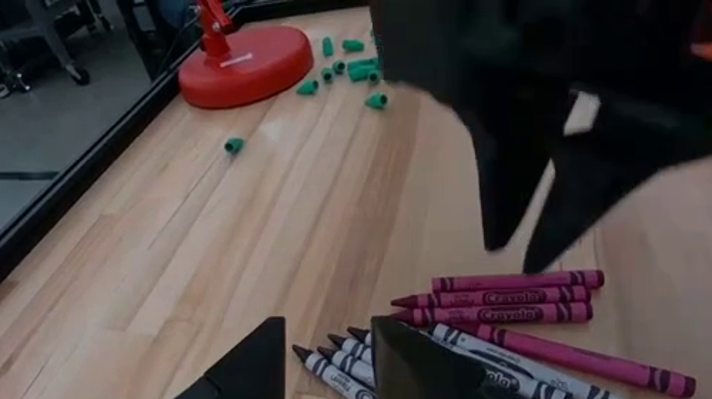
- Cropping steadily from the left border, which object starts losing pixels first: the grey crayon located at column 344, row 361 or the grey-white crayon located at column 585, row 392?
= the grey crayon
- After the wrist spins the camera half a turn around its viewing axis, where would the grey crayon located at column 344, row 361 be relative to the grey-white crayon located at column 585, row 392: left or right?
= right
